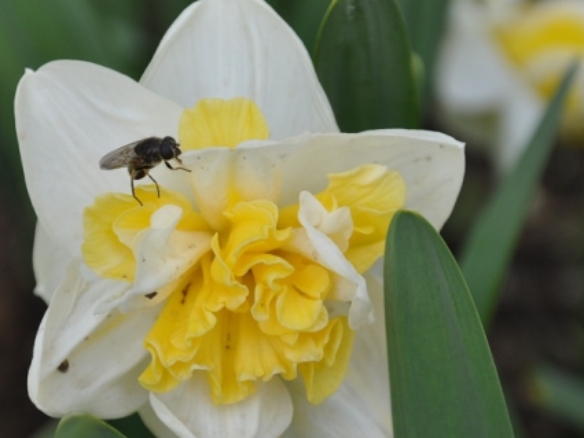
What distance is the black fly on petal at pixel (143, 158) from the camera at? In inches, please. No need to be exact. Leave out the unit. 9
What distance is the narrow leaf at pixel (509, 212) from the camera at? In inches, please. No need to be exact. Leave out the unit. 11
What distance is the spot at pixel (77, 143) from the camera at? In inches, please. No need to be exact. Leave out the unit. 10
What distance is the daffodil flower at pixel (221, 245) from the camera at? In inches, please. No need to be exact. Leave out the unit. 10
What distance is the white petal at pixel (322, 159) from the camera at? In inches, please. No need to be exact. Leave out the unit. 10
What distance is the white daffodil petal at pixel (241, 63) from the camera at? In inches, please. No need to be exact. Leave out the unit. 10
